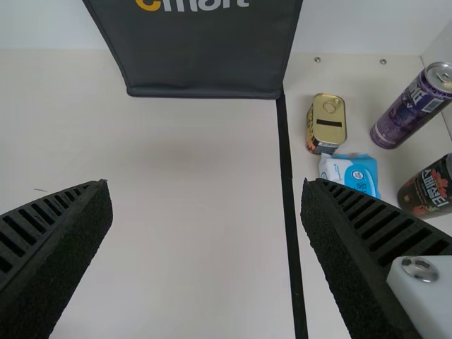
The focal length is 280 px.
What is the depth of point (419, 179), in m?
0.408
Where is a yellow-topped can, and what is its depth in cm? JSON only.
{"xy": [327, 122], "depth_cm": 47.1}
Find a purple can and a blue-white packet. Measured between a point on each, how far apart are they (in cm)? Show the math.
Purple can: pixel (409, 109), depth ≈ 41.5 cm
Blue-white packet: pixel (350, 173), depth ≈ 42.3 cm
Gap in the image plane ≈ 13.0 cm
Depth gap = 42.3 - 41.5 = 0.8 cm
Distance = √(gap in the image plane² + depth gap²) = √(13.0² + 0.8²) = 13.0 cm
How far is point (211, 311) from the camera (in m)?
0.387
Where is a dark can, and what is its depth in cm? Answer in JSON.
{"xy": [429, 190], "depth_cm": 38.8}
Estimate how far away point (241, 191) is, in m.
0.464
